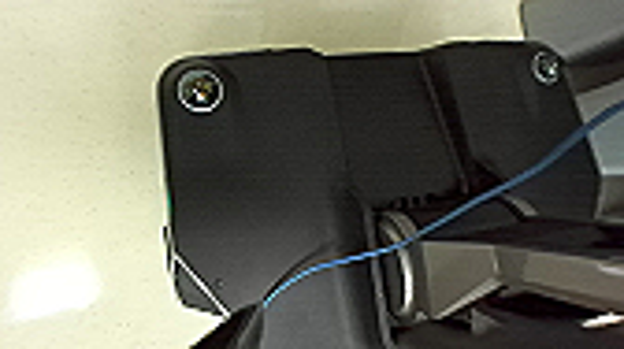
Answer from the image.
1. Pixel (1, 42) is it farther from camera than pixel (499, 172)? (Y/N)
Y
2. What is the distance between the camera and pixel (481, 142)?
About 0.492 m
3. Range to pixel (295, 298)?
About 0.393 m
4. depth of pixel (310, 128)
About 0.441 m
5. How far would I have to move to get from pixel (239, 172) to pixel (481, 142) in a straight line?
About 0.347 m
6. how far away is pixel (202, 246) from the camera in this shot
About 0.396 m
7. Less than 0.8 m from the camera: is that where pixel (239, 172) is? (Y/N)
Y
